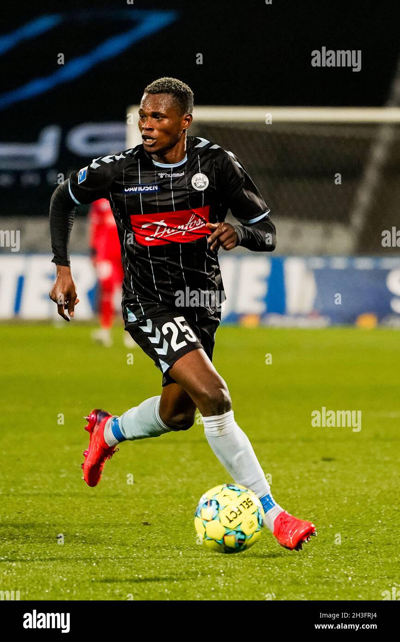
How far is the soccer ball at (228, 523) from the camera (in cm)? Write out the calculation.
Opposite edges: (194, 518), (264, 518)
True size ≈ 26.8 cm
Size in pixels = 264 - 194 = 70 px
Focal length ≈ 950 px
Depth = focal length · true size / size in pixels = 950 · 26.8 / 70 = 363.7 cm
